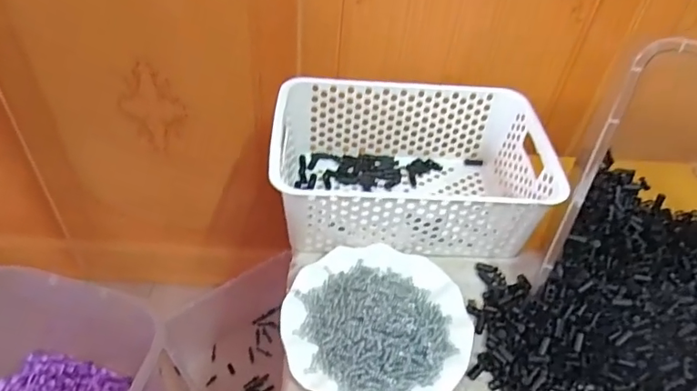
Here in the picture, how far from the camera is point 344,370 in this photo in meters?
0.47

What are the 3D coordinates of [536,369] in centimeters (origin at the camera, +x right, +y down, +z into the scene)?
(17.9, 16.6, 48.5)

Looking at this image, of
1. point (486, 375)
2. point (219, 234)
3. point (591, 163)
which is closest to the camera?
point (591, 163)

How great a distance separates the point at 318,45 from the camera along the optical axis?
70.8 centimetres

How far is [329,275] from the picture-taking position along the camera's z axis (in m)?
0.55

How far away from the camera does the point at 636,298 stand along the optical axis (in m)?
0.50

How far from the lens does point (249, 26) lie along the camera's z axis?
691mm

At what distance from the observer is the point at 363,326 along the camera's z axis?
478 mm

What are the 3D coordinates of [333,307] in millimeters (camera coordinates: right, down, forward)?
(-15, 111, 503)

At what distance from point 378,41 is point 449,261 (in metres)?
0.32

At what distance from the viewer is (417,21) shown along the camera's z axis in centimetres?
68.3

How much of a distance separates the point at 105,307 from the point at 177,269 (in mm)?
163

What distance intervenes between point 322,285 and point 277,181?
0.12 metres

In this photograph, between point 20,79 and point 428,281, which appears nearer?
point 428,281

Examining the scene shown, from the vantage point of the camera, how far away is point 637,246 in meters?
0.55

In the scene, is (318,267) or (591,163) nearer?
(591,163)

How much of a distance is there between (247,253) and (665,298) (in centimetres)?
77.4

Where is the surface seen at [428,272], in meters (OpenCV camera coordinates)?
(0.086, 0.083, 0.552)

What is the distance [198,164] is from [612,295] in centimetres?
64.8

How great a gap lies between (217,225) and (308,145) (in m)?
0.39

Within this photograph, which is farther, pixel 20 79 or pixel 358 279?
pixel 20 79

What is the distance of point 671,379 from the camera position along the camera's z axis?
1.496 ft

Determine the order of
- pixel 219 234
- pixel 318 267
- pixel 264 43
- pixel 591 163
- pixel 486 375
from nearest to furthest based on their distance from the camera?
pixel 591 163
pixel 486 375
pixel 318 267
pixel 264 43
pixel 219 234
